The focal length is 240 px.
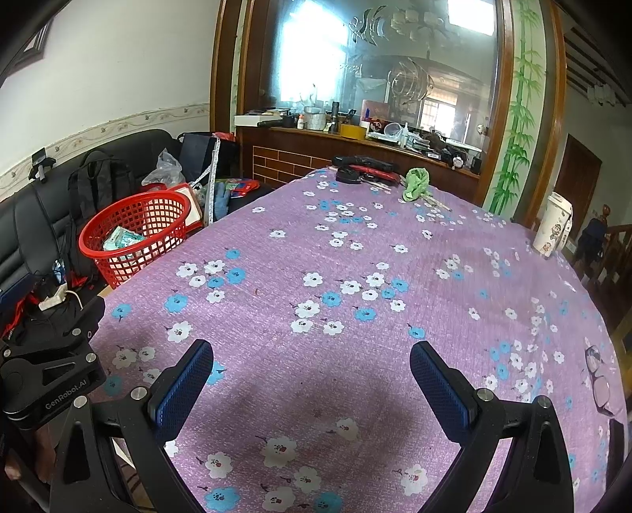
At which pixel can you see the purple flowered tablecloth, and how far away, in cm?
(356, 276), 30.2 cm

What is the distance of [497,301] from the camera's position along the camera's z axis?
290 millimetres

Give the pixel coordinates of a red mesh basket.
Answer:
(134, 232)

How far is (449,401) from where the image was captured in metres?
0.067

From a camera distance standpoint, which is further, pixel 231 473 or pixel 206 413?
pixel 206 413

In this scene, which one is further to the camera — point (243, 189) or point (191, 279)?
point (243, 189)

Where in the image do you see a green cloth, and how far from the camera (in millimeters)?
[415,182], 587 millimeters

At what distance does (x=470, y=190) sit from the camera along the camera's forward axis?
75.9 centimetres

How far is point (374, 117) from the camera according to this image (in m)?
0.893

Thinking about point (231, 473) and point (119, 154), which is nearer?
point (231, 473)

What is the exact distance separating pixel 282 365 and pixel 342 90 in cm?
121.1

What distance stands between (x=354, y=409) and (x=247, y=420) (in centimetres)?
8.3

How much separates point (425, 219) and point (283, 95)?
3.792ft

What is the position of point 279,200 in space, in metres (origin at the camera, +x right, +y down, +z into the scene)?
(-0.062, -0.139, 0.452)

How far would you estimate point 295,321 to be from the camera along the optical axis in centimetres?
23.5

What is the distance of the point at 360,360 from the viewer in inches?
8.13

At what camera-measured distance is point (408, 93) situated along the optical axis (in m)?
0.782

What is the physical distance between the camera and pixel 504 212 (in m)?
0.829

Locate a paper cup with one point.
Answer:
[553, 226]

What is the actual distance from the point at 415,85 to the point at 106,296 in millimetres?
1219

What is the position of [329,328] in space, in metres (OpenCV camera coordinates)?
(0.017, 0.054, 0.232)
